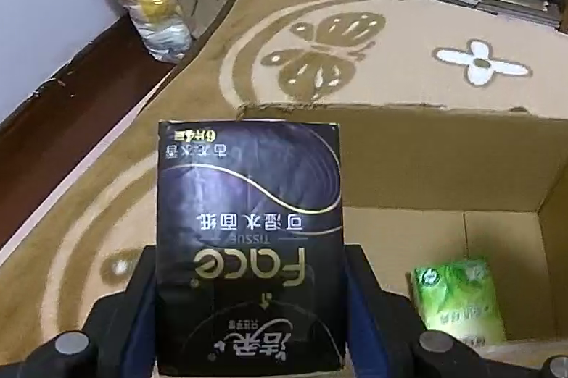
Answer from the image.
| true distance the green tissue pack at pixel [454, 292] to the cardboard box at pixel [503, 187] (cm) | 9.4 |
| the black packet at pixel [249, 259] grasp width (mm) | 44 |
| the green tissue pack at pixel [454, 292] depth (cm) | 25.6 |
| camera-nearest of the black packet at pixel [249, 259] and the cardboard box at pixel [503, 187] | black packet |
